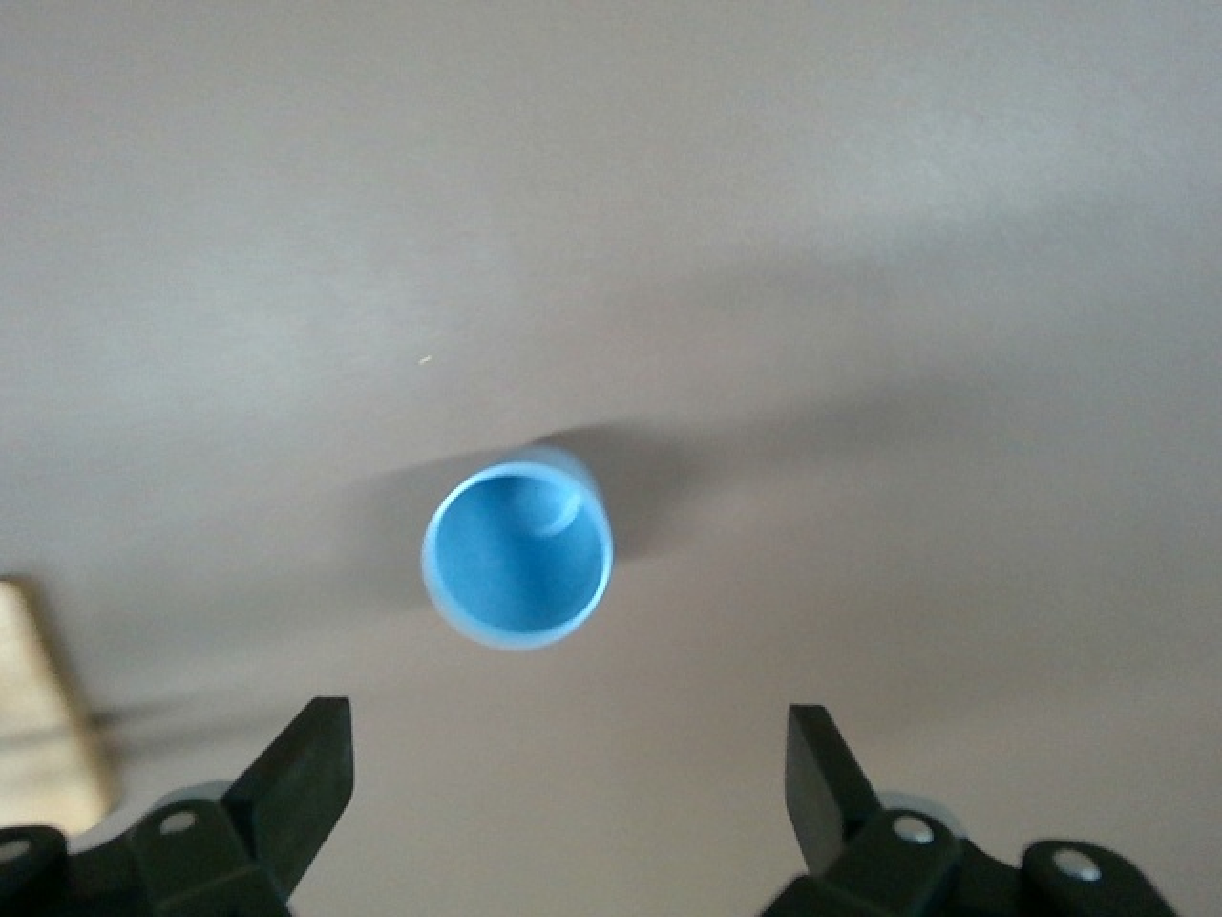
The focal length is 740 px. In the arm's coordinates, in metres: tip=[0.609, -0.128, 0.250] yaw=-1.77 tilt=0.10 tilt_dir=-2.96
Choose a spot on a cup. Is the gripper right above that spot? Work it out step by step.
Cup: pixel (520, 549)
Where the gripper would land: (581, 497)
Gap right in the image ≈ -0.034 m
Gap up in the image ≈ -0.027 m
Image right, in the arm's axes = (cos(yaw), sin(yaw)) = (cos(-1.77), sin(-1.77)) = (-0.198, -0.980)
Image up, in the arm's axes = (-sin(yaw), cos(yaw)) = (0.980, -0.198)
Move = gap right × image right + gap up × image up = -0.034 × (-0.198, -0.980) + (-0.027) × (0.980, -0.198) = (-0.020, 0.039) m
Target = tip + move = (0.609, -0.128) + (-0.020, 0.039) = (0.589, -0.089) m
Length of the move = √((-0.020)² + 0.039²) = 0.044 m
Lined up (within 0.02 m)? 0.044 ≥ 0.02, so no
